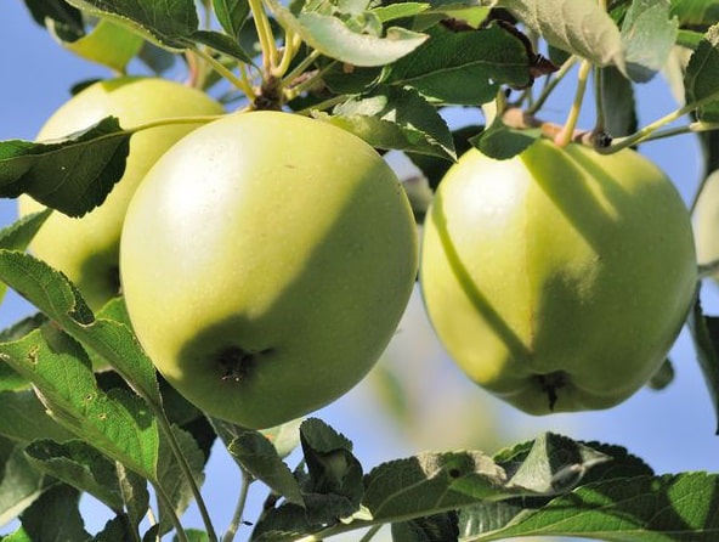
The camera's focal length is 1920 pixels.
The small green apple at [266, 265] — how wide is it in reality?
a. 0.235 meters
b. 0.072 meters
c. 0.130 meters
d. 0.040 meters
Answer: b.
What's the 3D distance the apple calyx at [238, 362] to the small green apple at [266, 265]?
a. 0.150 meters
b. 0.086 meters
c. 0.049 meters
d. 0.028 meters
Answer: d.
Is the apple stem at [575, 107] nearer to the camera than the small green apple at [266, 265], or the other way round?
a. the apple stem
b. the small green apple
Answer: b.
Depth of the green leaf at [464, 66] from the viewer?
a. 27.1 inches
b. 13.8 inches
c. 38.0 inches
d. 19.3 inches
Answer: d.
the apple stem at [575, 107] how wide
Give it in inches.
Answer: 0.1 inches
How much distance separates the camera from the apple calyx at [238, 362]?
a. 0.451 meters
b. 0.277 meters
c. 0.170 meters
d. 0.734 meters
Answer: a.
